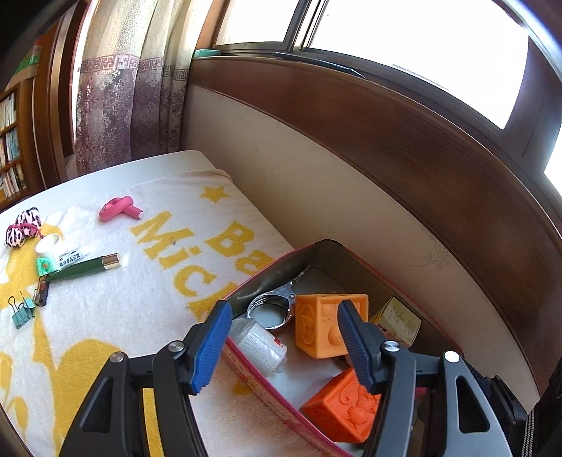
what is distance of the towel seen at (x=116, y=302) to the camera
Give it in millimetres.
approx. 184 millimetres
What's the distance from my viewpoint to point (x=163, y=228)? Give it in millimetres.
approx. 282 millimetres
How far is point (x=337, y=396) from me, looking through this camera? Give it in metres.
approx. 0.132 metres
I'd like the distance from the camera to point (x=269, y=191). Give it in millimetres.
approx. 419 millimetres
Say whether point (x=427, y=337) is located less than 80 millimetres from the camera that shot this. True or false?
false
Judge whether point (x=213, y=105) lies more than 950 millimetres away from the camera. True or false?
false
